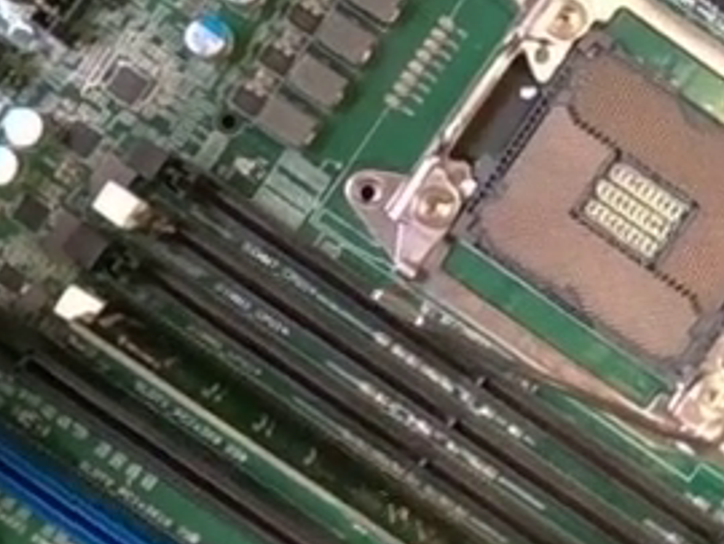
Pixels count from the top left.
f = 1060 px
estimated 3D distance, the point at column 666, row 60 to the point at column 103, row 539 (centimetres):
15
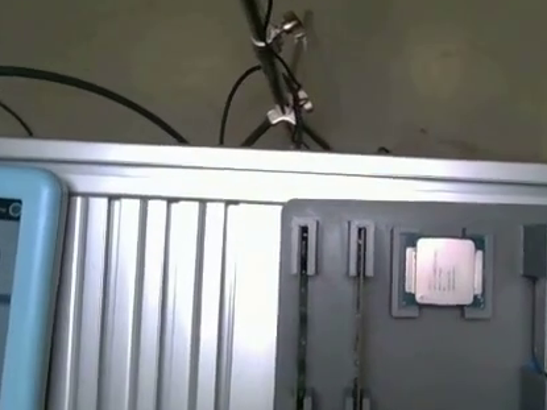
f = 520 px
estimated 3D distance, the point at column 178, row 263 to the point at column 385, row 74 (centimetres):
98
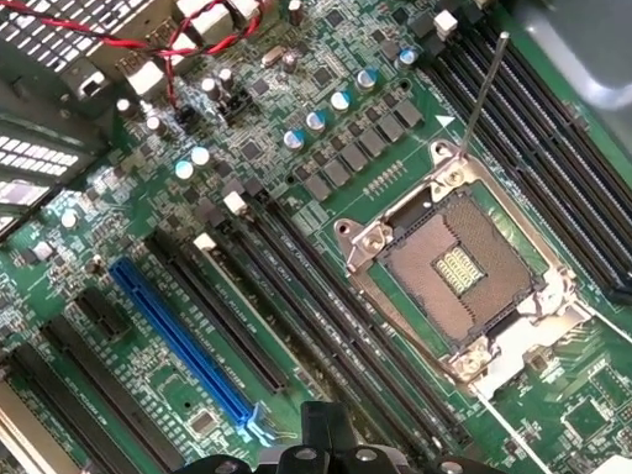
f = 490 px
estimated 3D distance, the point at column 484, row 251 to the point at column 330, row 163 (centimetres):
8
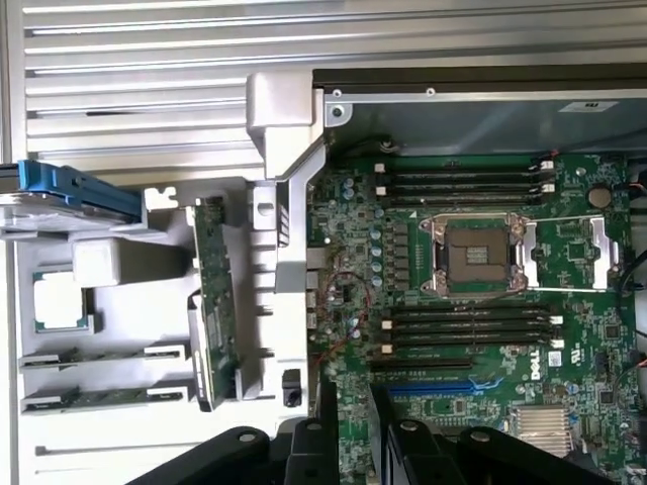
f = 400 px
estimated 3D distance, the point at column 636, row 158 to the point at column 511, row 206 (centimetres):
13
